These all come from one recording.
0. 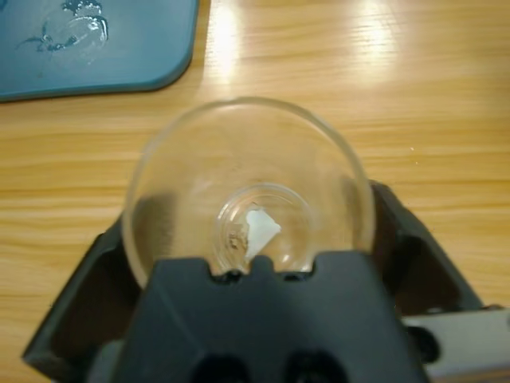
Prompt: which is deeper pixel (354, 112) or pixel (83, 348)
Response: pixel (354, 112)

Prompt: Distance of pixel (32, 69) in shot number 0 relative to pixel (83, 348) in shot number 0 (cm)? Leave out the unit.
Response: 25.9

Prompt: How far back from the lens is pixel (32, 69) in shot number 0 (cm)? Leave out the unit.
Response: 20.0

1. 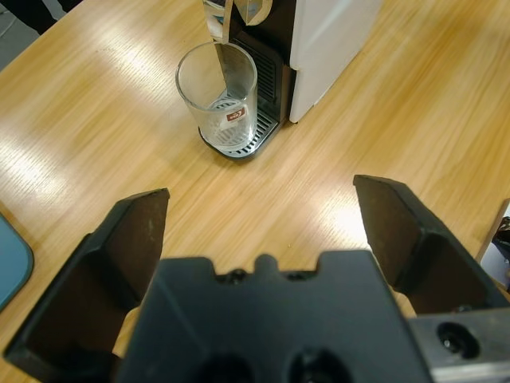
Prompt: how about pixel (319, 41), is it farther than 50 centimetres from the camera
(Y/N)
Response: N

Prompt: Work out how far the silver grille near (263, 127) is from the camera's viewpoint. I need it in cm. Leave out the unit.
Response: 28.9

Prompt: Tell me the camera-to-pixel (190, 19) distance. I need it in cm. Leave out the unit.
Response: 36.3

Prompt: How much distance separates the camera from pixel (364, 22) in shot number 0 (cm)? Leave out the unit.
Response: 17.5

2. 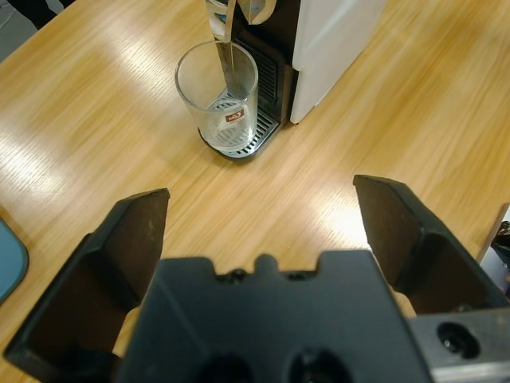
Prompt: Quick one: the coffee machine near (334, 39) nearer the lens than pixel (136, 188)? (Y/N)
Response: Y

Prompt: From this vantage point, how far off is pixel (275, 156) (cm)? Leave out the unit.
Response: 30.6

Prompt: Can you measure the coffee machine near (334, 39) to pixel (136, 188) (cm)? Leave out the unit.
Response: 27.1

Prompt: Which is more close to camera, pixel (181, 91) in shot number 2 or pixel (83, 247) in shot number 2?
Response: pixel (83, 247) in shot number 2

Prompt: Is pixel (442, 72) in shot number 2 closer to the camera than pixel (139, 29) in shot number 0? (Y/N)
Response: N

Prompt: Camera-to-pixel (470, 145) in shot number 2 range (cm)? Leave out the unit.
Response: 31.1

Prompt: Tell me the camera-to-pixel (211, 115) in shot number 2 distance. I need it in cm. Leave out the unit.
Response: 20.8

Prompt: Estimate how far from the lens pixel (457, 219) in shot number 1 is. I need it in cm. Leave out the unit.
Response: 28.7

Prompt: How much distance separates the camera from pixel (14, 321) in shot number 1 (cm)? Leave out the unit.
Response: 26.2

